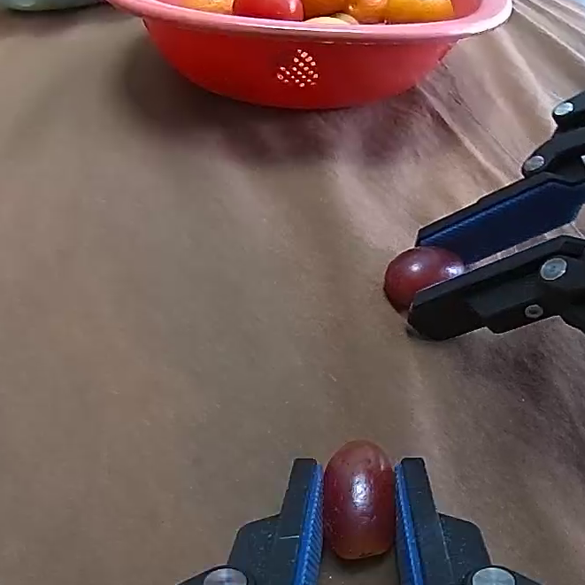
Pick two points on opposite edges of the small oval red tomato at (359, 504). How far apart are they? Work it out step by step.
Real size ≈ 2.8 cm
Endpoints: (359, 440), (359, 561)
Size in the image = 561 - 440 = 121 px
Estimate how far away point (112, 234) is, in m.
0.172
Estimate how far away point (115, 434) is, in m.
0.134
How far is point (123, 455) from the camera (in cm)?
13.1
